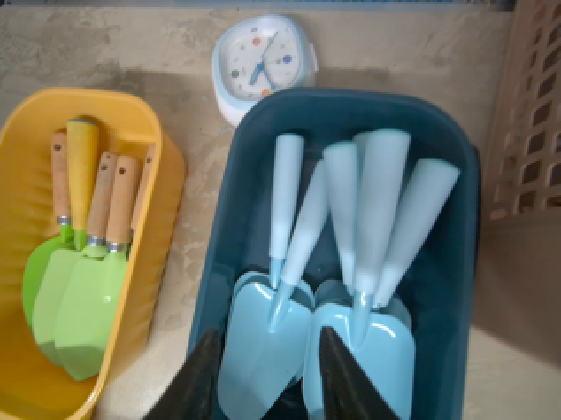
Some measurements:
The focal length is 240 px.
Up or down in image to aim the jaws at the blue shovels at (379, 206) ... up
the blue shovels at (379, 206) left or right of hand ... right
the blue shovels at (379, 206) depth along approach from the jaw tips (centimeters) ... 8
